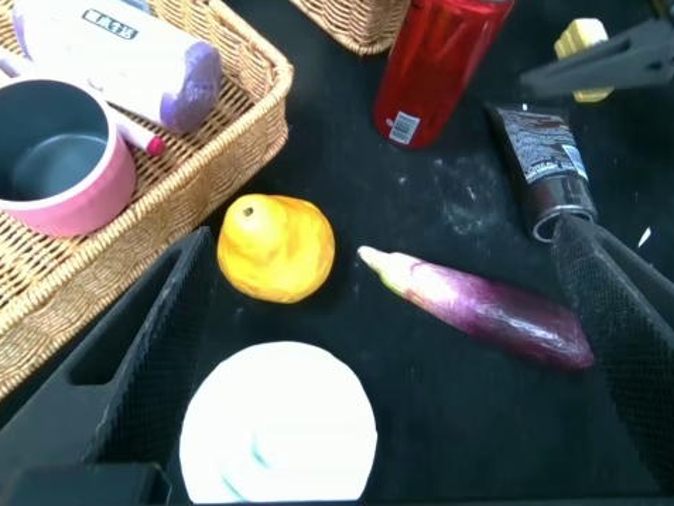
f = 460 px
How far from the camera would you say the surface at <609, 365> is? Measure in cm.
9.7
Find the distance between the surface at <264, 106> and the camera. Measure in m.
0.283
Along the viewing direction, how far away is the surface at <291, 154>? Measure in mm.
350
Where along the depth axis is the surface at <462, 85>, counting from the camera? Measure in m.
0.299
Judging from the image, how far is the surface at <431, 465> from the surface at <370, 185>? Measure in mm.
198
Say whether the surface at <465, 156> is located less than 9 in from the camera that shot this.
No.
